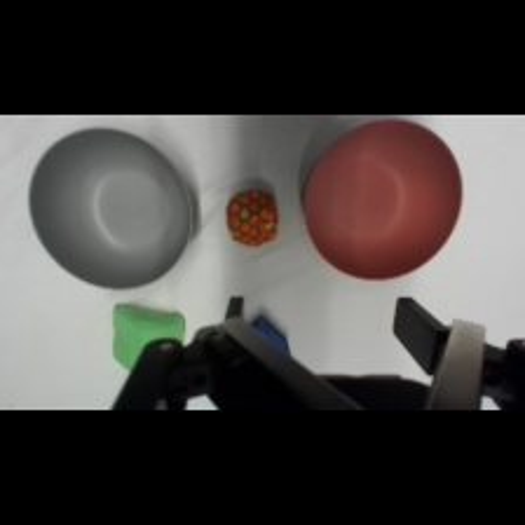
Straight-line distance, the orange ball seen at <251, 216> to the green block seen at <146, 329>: 199 mm.
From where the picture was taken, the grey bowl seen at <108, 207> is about 363 mm away.
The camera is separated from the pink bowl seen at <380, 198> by 365 mm.
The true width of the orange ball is 59 mm.
